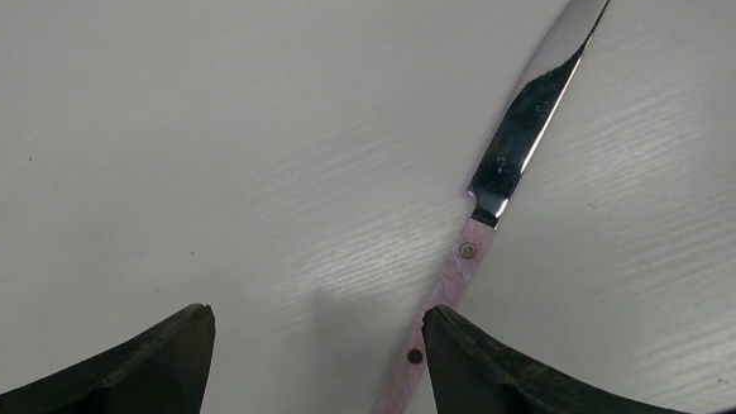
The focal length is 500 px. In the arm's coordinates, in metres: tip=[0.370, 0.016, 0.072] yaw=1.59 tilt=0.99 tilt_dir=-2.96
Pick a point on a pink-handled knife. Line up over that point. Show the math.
Pink-handled knife: at (543, 84)
Going straight down, the gripper lands at: (356, 308)
Gap right in the picture ≈ 0.076 m
Gap up in the picture ≈ 0.086 m
Picture right, in the arm's axes = (cos(yaw), sin(yaw)) = (cos(1.59), sin(1.59)) = (-0.019, 1.000)
Picture up, in the arm's axes = (-sin(yaw), cos(yaw)) = (-1.000, -0.019)
Move = gap right · picture right + gap up · picture up = 0.076 · (-0.019, 1.000) + 0.086 · (-1.000, -0.019) = (-0.087, 0.074) m
Goal = tip + move = (0.370, 0.016) + (-0.087, 0.074) = (0.283, 0.090) m
Length of the move = √((-0.087)² + 0.074²) = 0.114 m
Lined up before moving (within 0.02 m)? 0.114 ≥ 0.02, so no
